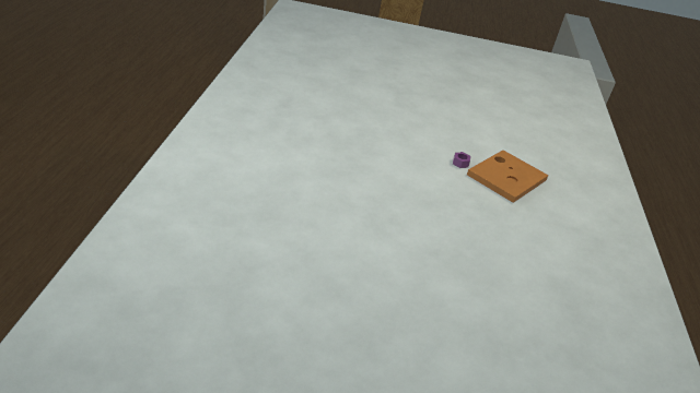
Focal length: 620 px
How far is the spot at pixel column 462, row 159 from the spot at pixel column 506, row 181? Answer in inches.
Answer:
3.1 in
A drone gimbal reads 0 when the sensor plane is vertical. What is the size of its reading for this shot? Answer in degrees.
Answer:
37 degrees
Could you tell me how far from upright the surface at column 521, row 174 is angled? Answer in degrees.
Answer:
89 degrees
